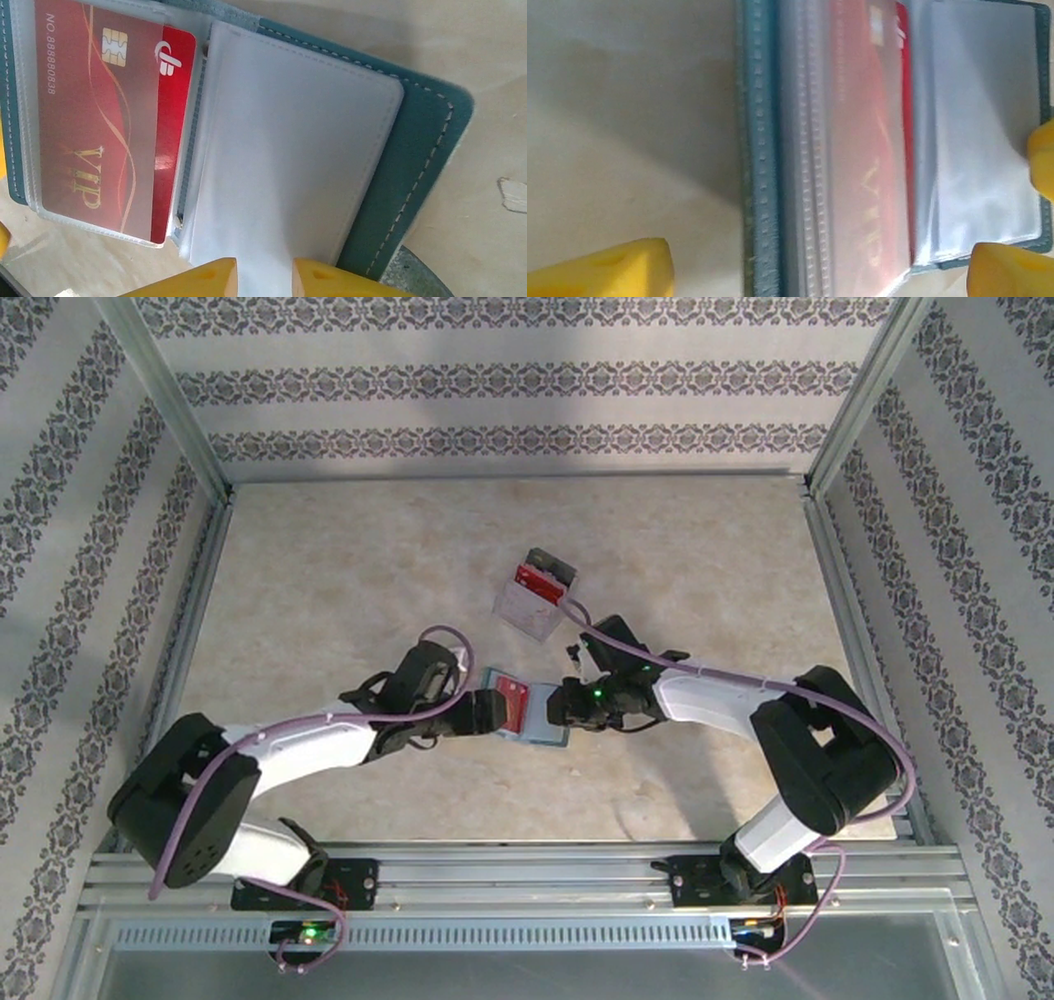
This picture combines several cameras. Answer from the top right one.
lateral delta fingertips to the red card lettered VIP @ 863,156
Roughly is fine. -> 1 cm right
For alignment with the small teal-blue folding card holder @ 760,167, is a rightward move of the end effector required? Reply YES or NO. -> NO
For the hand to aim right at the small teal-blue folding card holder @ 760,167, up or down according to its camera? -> Up
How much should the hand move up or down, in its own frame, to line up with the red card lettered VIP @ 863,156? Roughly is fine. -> 1 cm up
